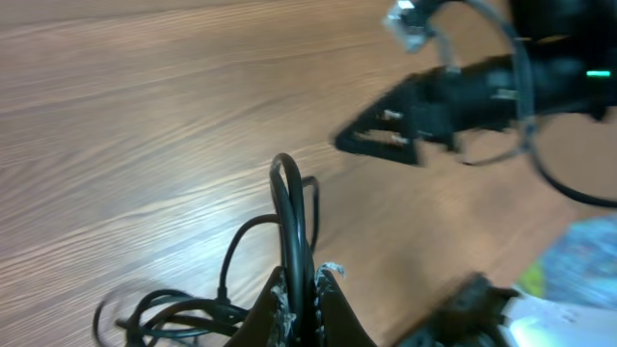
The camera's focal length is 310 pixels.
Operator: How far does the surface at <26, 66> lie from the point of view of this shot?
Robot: about 49.0 centimeters
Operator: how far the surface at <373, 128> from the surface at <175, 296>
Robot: about 35.7 centimeters
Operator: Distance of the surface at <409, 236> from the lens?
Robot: about 60.0 centimeters
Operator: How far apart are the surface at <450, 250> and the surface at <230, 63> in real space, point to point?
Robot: about 57.5 centimeters
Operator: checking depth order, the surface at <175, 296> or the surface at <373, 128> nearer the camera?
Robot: the surface at <373, 128>
